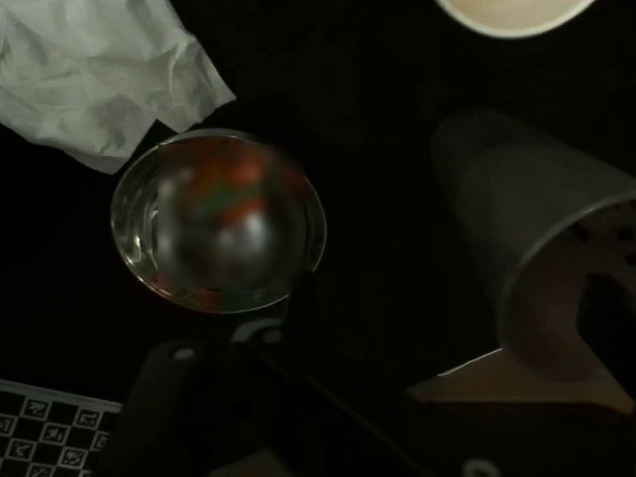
[request] Please estimate how far the small metal bowl at (220, 218) lies from point (458, 415).
A: 256 millimetres
B: 441 millimetres
[reply] A
[request] Can you see whether the tall cup at (511, 192) or the small metal bowl at (220, 218) is farther from the camera?
A: the tall cup
B: the small metal bowl
[reply] B
[request] What distance separates point (144, 393) from the camera?
A: 98 millimetres
B: 28 millimetres
C: 52 millimetres
[reply] A
